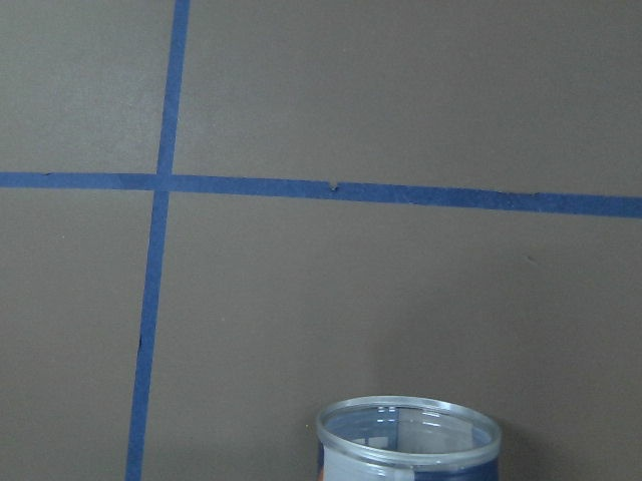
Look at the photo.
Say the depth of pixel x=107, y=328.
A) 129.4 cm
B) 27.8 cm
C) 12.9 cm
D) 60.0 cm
B
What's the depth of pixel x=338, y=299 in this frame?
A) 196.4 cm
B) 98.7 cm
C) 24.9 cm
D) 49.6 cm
C
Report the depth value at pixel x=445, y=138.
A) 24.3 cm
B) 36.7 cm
A
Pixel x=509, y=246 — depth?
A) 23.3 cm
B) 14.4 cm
A
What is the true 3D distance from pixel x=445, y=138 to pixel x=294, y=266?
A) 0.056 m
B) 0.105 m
B
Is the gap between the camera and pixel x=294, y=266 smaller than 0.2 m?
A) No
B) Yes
A
